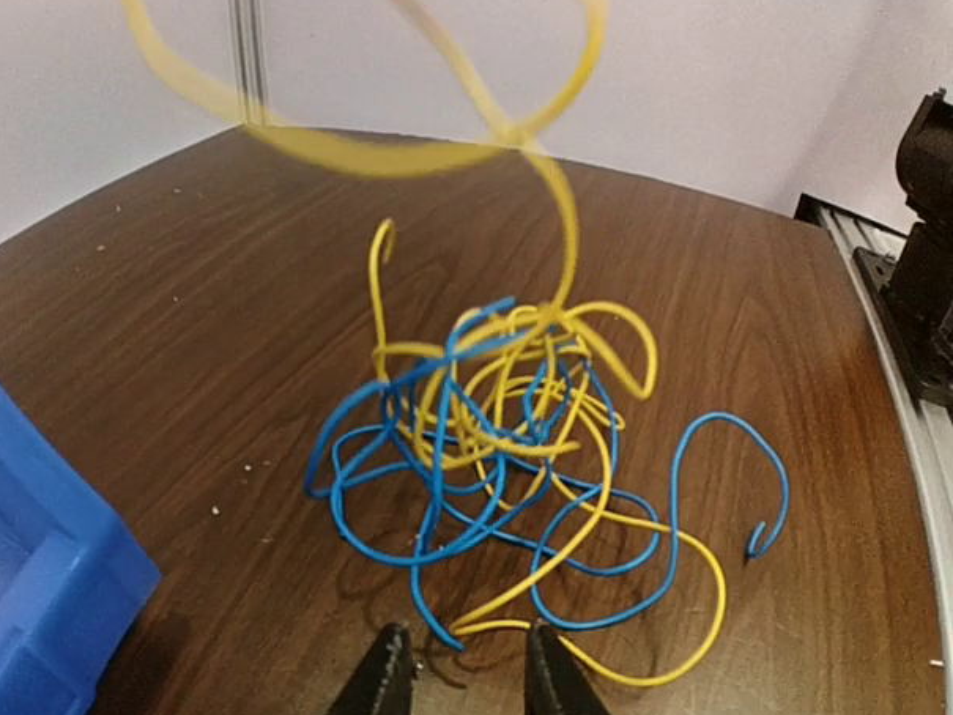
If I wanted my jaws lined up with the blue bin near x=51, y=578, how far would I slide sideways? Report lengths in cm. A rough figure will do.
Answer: left 10
